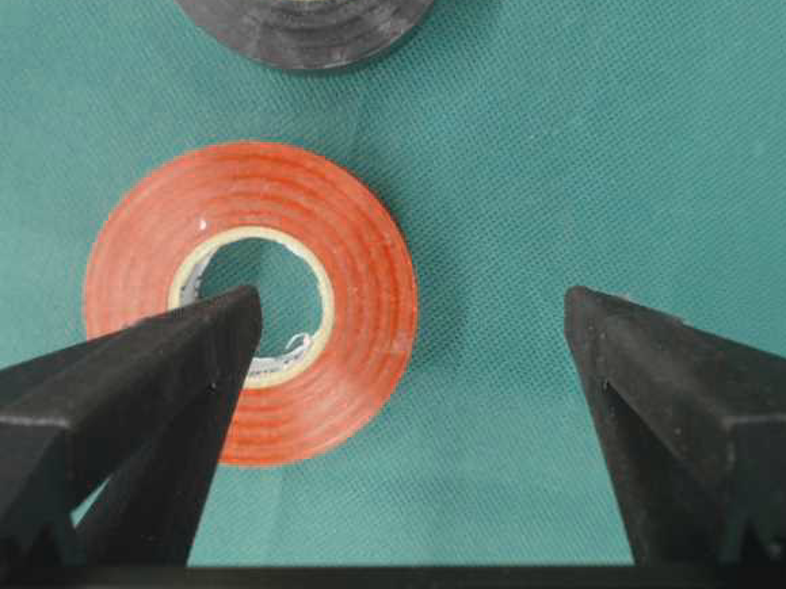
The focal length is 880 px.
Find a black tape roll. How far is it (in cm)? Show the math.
Pixel: (269, 19)
Edge pixels: (179, 4), (430, 4)
Size in the image = 430 − 179 = 251 px
Real size ≈ 5.3 cm
Depth = focal length × real size / size in the image = 880 × 5.3 / 251 = 18.6 cm
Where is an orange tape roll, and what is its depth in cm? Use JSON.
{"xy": [221, 195], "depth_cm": 19.0}
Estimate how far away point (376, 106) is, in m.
0.205
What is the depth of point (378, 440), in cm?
21.3
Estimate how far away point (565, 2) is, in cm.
20.3
